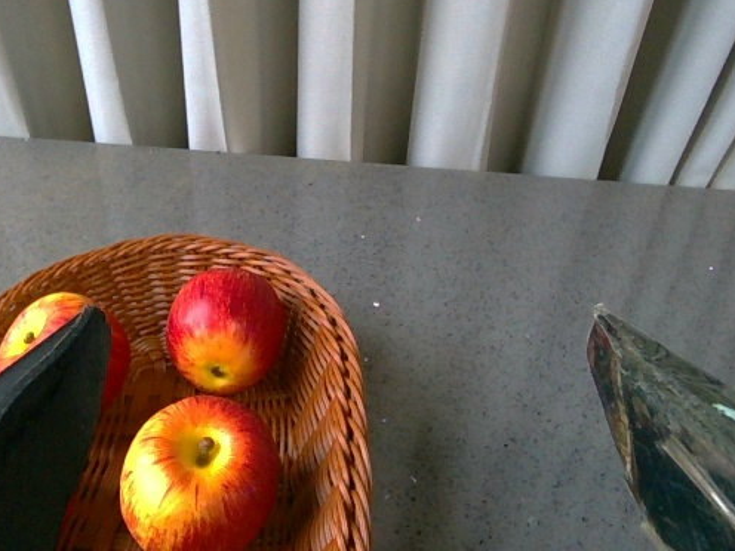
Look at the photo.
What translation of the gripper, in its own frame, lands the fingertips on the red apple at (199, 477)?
4.7 cm to the left, 15.6 cm down, 8.1 cm forward.
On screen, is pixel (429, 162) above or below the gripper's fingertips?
Above.
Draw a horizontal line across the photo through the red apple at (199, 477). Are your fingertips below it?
No.
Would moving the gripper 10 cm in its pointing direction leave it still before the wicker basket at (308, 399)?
Yes.
